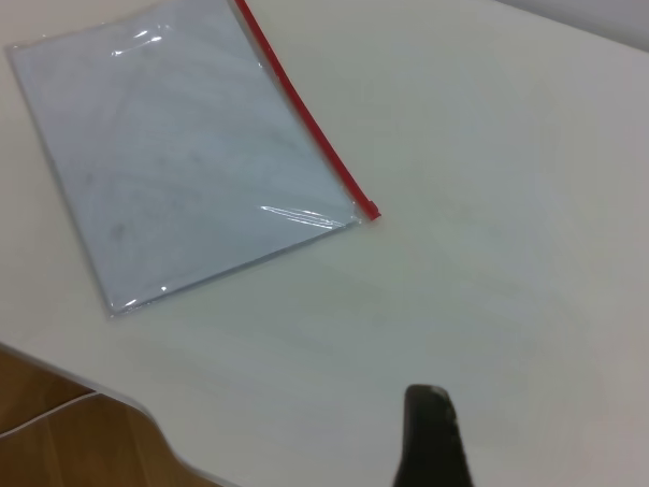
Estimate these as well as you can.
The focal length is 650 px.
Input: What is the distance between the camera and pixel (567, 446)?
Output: 47.1 cm.
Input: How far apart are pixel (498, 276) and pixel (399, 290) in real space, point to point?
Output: 8.4 cm.
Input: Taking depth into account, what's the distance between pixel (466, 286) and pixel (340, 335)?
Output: 11.5 cm.
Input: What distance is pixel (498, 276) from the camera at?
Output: 54.1 cm.
